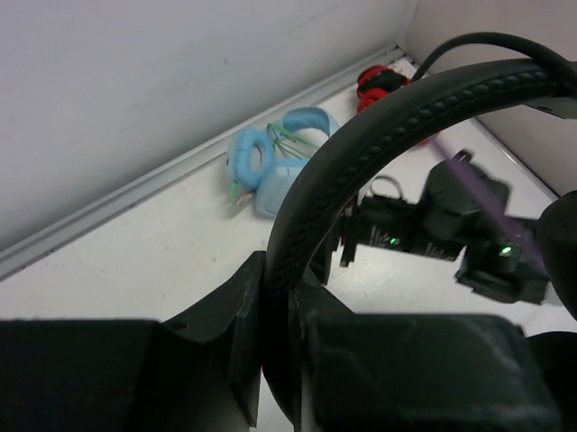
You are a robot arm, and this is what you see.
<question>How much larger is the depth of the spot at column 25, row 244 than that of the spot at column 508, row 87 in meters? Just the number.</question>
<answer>0.500</answer>
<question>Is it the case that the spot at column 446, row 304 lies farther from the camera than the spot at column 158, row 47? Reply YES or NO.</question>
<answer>YES</answer>
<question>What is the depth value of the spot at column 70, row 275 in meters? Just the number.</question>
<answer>0.563</answer>
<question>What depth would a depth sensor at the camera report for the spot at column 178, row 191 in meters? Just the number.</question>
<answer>0.642</answer>
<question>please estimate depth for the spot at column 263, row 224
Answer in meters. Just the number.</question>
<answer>0.635</answer>
